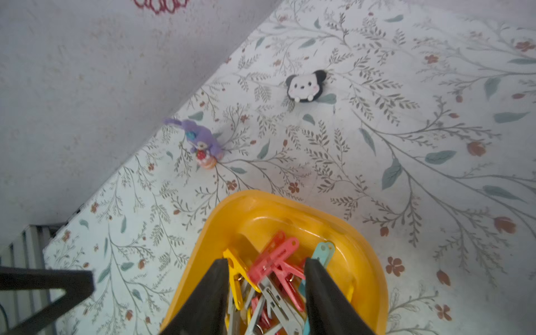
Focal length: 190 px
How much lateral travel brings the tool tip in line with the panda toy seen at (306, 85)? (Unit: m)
0.056 m right
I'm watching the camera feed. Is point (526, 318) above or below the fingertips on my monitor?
below
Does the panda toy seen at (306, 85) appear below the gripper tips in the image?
no
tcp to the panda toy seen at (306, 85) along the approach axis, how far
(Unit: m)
0.225 m
